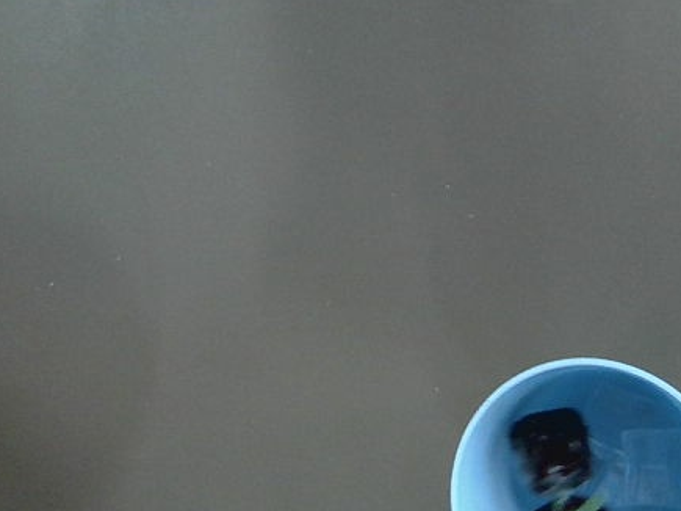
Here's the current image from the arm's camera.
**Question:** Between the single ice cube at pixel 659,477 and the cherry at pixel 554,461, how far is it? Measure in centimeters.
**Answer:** Best guess: 3.5 centimeters.

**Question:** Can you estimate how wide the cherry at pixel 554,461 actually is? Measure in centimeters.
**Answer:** 2.4 centimeters wide.

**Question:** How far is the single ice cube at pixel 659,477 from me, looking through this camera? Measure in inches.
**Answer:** It's roughly 9.5 inches from the lens.

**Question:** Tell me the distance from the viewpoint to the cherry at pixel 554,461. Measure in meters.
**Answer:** Approximately 0.244 meters.

